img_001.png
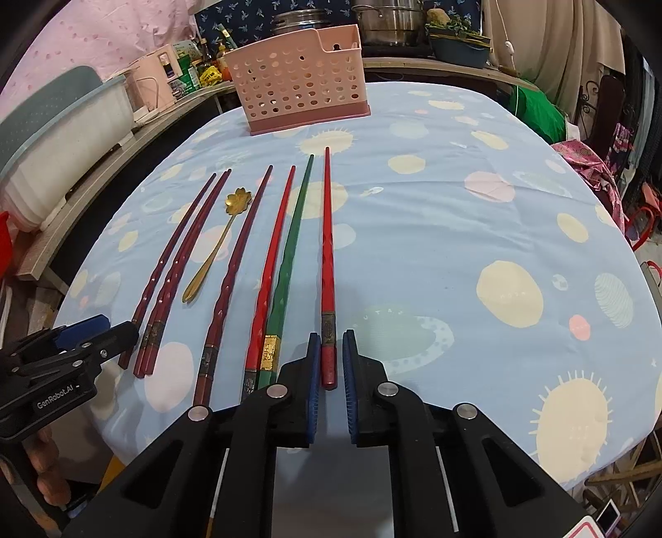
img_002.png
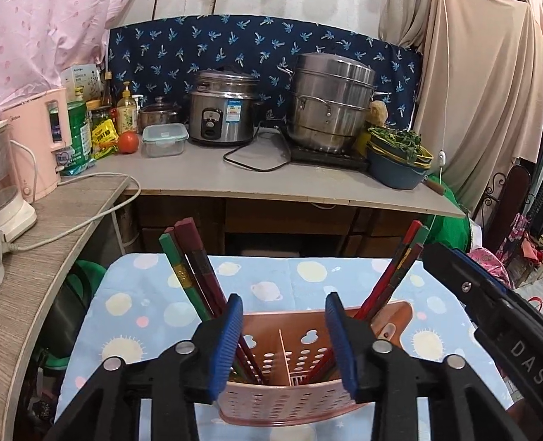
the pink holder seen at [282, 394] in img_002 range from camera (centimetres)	15.1
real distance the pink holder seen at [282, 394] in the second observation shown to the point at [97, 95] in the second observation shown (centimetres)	121.7
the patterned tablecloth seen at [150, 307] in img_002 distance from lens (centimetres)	33.8
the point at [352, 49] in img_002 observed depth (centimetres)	89.8
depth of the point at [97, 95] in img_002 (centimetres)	81.3
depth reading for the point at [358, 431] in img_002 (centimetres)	20.8
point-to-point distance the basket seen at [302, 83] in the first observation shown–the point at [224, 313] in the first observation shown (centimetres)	30.8
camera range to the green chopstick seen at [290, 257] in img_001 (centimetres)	16.6
